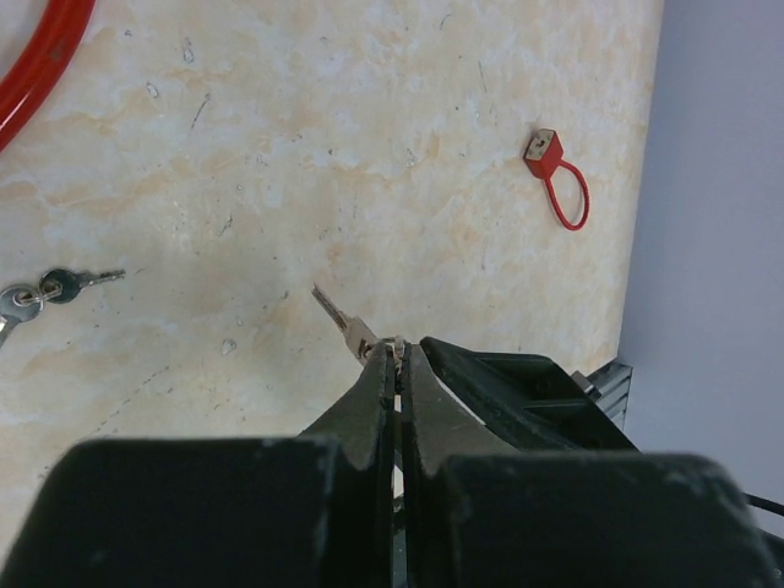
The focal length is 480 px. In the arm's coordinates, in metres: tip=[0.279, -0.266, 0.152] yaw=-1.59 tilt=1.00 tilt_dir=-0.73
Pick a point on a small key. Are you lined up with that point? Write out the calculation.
Small key: pixel (71, 282)
Going straight down, the gripper lands at: (212, 298)
Offset right in the picture ~ -0.061 m
Offset up in the picture ~ 0.016 m
Picture right, in the arm's axes = (cos(yaw), sin(yaw)) = (cos(-1.59), sin(-1.59)) = (-0.019, -1.000)
Picture up, in the arm's axes = (-sin(yaw), cos(yaw)) = (1.000, -0.019)
Move = offset right * picture right + offset up * picture up = -0.061 * (-0.019, -1.000) + 0.016 * (1.000, -0.019) = (0.017, 0.061) m
Target = tip + move = (0.279, -0.266) + (0.017, 0.061) = (0.296, -0.205) m
Length of the move = sqrt(0.017**2 + 0.061**2) = 0.063 m
Lined up (within 0.02 m)? 0.063 >= 0.02, so no
